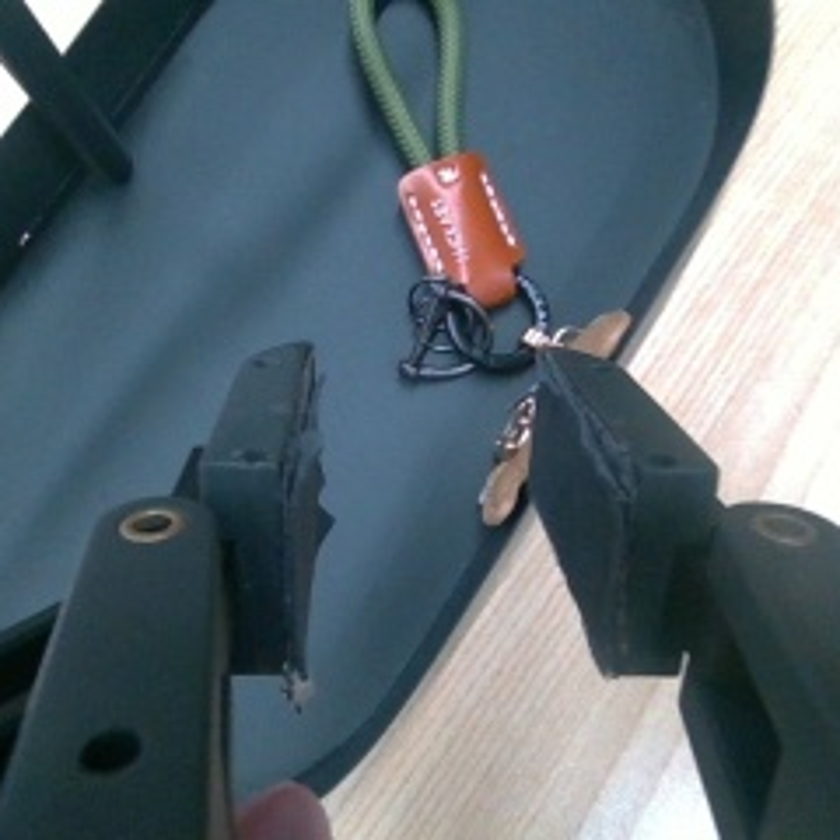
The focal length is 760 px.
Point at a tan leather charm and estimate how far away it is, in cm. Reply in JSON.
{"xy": [463, 229], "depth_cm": 19.7}
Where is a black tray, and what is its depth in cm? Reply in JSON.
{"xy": [85, 299], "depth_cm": 20.9}
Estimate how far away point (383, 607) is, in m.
0.195
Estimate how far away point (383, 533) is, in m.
0.197
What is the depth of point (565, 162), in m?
0.209
